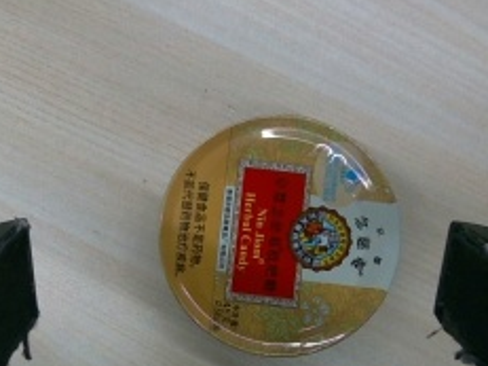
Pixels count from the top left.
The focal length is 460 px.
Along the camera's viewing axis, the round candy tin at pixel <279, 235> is 13 cm out.
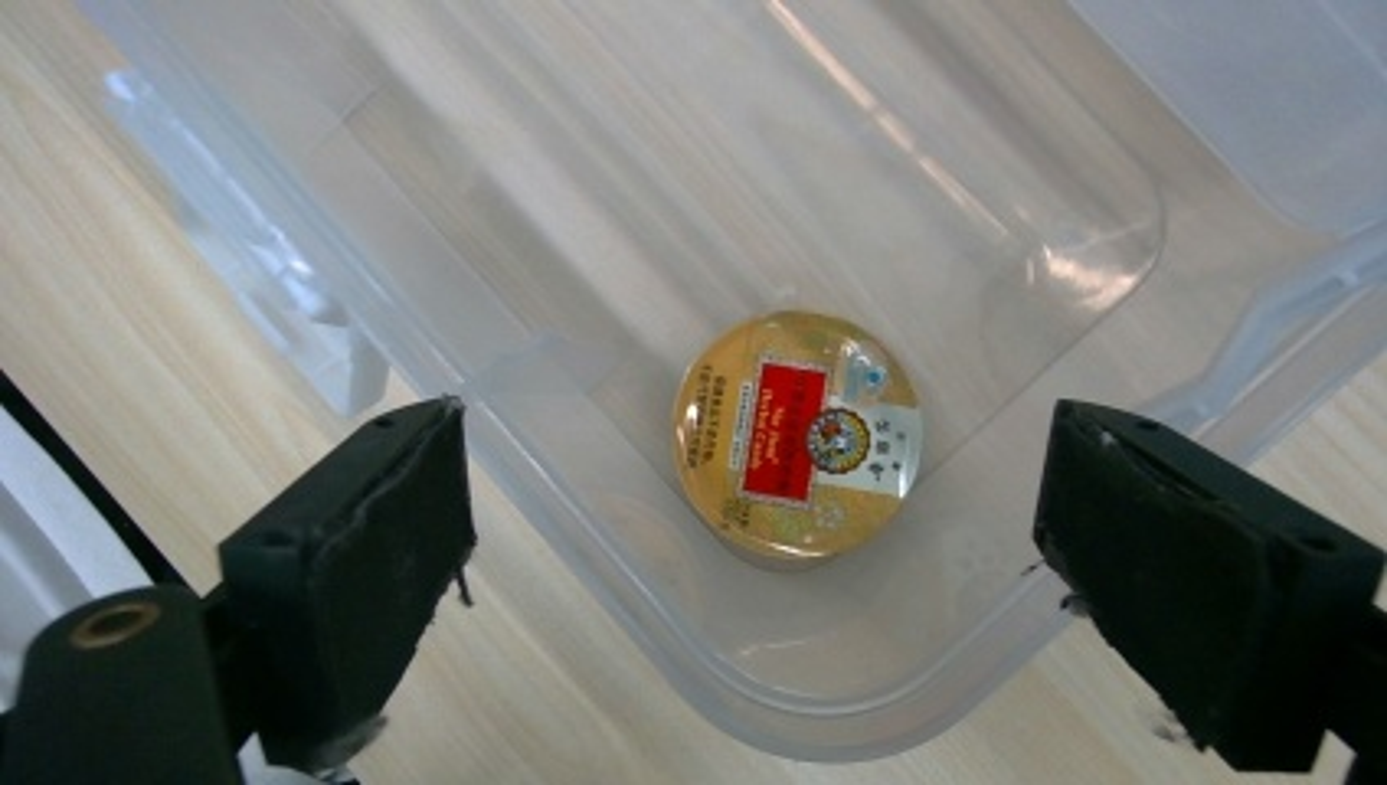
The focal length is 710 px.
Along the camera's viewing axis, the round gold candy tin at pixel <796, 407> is 20 cm out.
